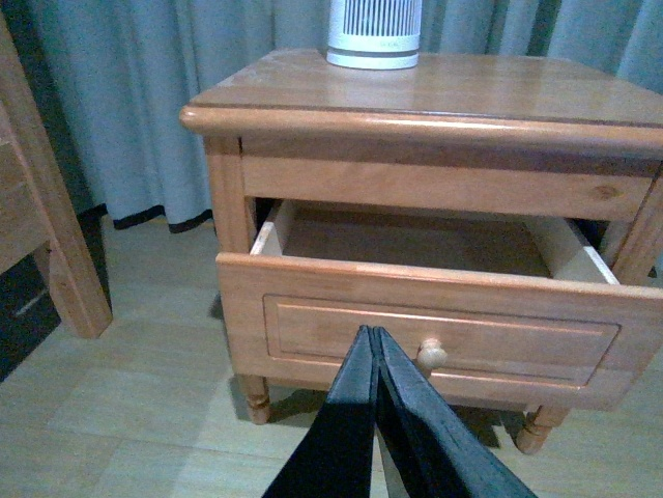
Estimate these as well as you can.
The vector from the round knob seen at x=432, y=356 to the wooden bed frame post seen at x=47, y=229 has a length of 0.605 meters.
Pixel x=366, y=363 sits 0.083 meters from the camera.
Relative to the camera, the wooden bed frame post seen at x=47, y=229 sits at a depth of 0.627 meters.
